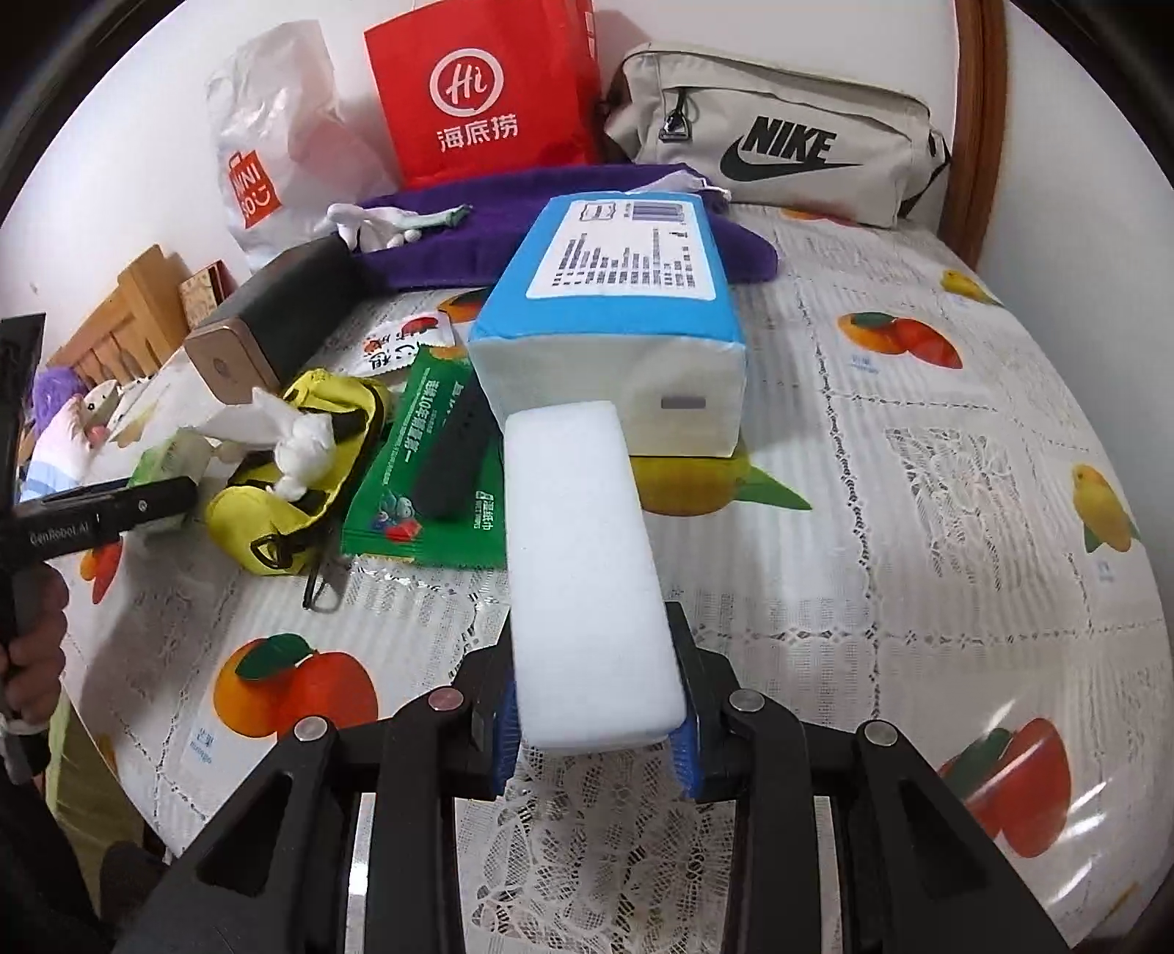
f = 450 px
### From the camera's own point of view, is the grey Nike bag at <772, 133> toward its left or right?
right

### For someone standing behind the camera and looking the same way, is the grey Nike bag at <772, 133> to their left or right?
right

